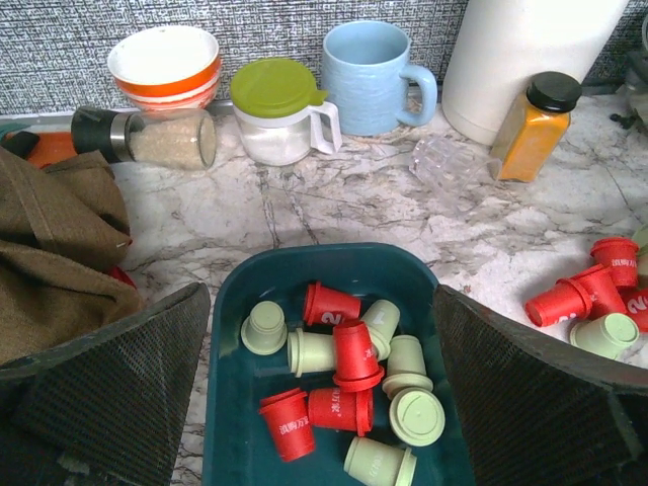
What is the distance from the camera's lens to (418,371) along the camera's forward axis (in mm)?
287

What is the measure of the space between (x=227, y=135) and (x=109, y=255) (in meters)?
0.206

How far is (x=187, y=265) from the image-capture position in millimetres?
368

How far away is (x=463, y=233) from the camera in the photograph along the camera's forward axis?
0.389 meters

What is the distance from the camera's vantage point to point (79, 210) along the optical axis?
0.991 feet

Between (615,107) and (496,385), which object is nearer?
(496,385)

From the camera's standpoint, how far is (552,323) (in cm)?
32.5

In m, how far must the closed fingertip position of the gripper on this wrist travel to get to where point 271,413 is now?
0.156

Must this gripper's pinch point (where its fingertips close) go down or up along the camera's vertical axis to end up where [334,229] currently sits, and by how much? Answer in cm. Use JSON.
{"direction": "up", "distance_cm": 3.3}

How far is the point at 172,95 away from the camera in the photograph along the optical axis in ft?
1.312

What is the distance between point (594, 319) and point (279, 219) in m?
0.293

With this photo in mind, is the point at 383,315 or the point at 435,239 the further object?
the point at 435,239

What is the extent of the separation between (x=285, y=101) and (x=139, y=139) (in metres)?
0.155

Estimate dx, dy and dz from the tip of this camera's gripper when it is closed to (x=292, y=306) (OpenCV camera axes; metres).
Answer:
(-0.021, 0.035, 0.193)

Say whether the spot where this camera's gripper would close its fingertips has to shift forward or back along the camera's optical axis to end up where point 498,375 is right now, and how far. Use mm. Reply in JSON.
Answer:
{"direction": "back", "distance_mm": 58}

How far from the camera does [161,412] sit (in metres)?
0.110

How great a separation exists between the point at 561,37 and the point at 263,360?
37.4 cm

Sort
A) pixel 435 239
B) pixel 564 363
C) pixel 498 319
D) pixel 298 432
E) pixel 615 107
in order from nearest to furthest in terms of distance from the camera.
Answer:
pixel 564 363 < pixel 498 319 < pixel 298 432 < pixel 435 239 < pixel 615 107

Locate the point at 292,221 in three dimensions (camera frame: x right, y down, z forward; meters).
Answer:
(-0.032, -0.023, 0.396)

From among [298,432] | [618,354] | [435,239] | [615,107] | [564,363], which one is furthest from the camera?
[615,107]

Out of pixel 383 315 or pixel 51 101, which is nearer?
pixel 383 315

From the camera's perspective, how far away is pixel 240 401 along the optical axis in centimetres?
29.7

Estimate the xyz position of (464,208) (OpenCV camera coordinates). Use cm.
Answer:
(14.4, -3.7, 40.5)

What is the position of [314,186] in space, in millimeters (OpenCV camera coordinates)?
(-10, -61, 420)

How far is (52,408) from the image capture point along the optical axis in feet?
0.221

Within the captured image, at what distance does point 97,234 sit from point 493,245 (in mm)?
348

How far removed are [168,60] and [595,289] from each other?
1.605ft
